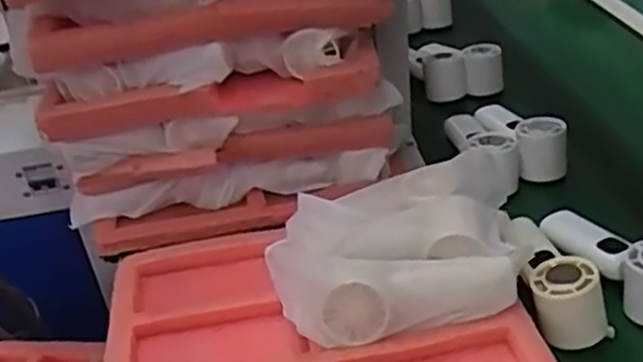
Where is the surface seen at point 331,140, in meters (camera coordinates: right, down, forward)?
(0.010, -0.043, 0.750)

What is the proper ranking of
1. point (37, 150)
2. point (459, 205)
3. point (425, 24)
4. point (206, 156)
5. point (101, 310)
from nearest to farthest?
1. point (459, 205)
2. point (206, 156)
3. point (37, 150)
4. point (101, 310)
5. point (425, 24)

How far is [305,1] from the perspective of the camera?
663mm

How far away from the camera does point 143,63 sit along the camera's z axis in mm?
671

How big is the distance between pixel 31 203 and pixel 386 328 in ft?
1.921

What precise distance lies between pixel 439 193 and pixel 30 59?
400mm

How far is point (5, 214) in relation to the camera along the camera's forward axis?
947mm

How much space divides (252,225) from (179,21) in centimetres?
20.9

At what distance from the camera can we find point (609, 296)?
60.0 centimetres

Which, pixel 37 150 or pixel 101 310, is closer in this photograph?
pixel 37 150

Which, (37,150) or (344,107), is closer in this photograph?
(344,107)

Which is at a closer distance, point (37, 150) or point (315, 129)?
point (315, 129)

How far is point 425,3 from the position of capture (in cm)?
120.8

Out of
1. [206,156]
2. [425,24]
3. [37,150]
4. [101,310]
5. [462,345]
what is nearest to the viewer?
[462,345]

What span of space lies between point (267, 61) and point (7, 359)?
1.576ft

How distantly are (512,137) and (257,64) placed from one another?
11.22 inches

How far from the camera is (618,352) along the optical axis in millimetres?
613

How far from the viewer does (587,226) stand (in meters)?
0.646

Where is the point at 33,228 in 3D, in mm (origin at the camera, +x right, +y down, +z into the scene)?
(-383, 63, 961)

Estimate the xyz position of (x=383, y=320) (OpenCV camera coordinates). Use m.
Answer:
(0.049, 0.109, 0.548)

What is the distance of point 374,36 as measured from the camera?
751 millimetres

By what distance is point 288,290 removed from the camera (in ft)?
1.773

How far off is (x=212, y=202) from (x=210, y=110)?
0.117 meters
